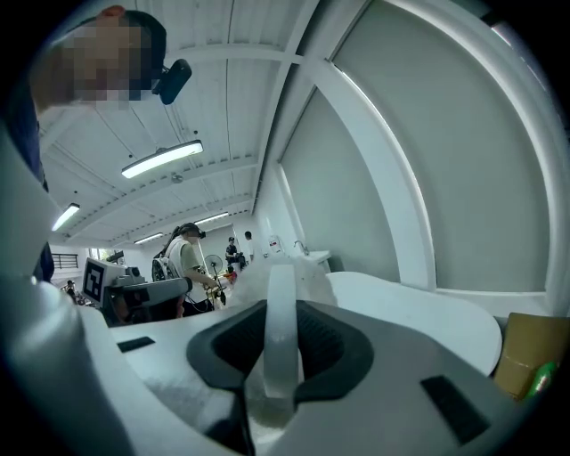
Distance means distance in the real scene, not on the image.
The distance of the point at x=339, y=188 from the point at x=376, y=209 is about 0.44 m.
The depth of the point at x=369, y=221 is 1.05 m.
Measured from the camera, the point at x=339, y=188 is 1.27 m away.
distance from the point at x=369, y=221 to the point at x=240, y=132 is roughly 2.13 m
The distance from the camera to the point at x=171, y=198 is 2.57 m.
